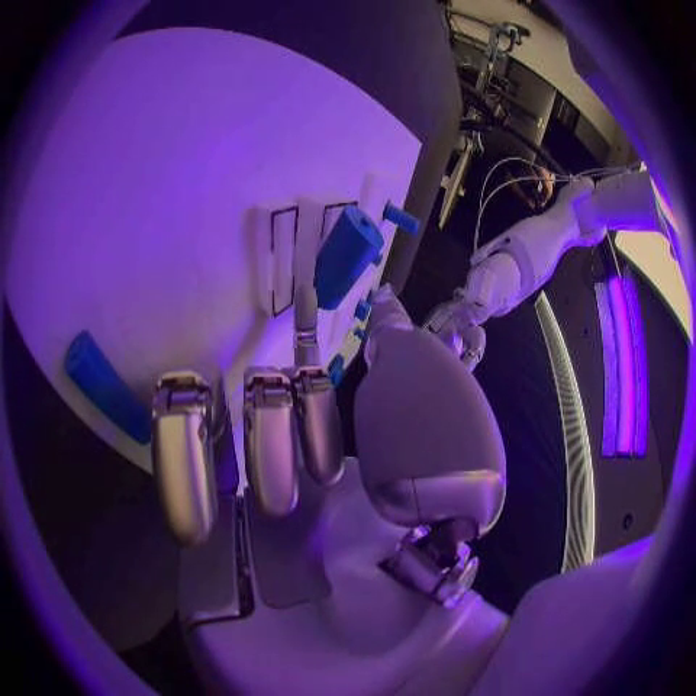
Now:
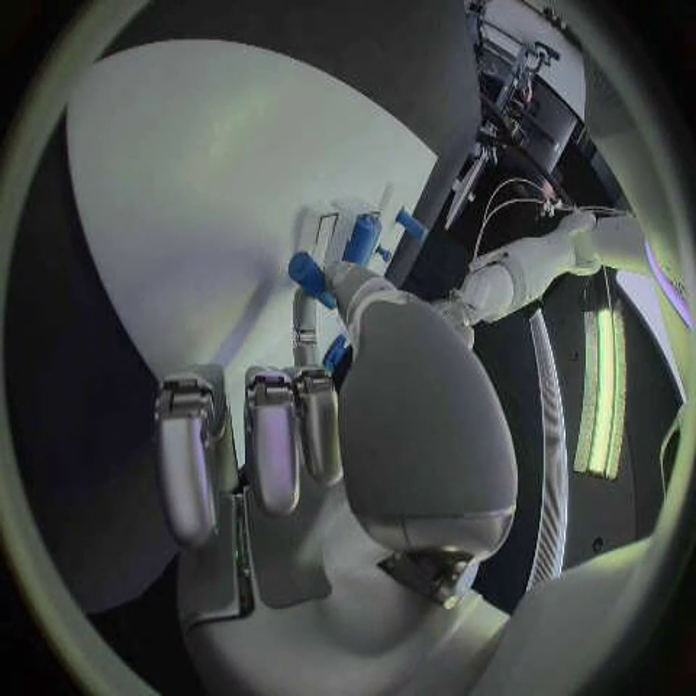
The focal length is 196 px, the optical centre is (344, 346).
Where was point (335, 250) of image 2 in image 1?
[306, 255]
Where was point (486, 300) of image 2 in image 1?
[493, 294]
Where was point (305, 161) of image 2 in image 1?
[243, 145]
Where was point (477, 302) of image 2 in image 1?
[484, 297]
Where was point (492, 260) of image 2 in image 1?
[493, 249]
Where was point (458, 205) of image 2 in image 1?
[450, 202]
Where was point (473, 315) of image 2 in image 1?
[481, 313]
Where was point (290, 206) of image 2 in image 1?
[233, 206]
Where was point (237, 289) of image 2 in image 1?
[178, 323]
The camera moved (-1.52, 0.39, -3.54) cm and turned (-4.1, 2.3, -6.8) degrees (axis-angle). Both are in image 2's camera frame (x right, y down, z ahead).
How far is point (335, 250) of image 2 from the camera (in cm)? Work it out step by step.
In image 1: (306, 255)
Lens distortion: too large to triangulate
Depth by eye ~ 14.7 cm
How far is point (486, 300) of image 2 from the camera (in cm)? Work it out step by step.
In image 1: (493, 294)
Lens distortion: too large to triangulate
Depth by eye ~ 32.4 cm
